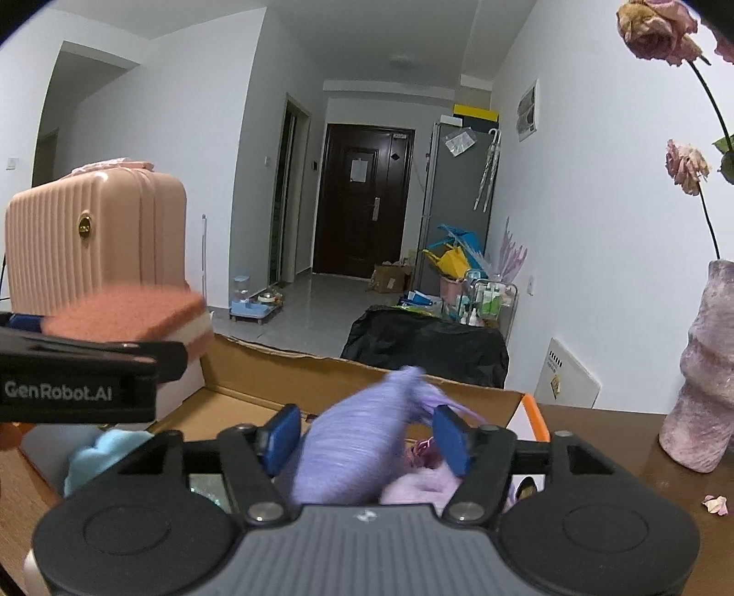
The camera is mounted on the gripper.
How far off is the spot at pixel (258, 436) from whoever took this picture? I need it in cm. 9.4
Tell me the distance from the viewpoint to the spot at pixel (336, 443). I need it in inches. 4.2
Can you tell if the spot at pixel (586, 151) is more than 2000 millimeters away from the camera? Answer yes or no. no
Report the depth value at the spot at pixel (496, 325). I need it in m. 1.865
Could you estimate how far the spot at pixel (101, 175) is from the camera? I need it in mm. 234
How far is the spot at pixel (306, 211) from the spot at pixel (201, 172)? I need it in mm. 1893
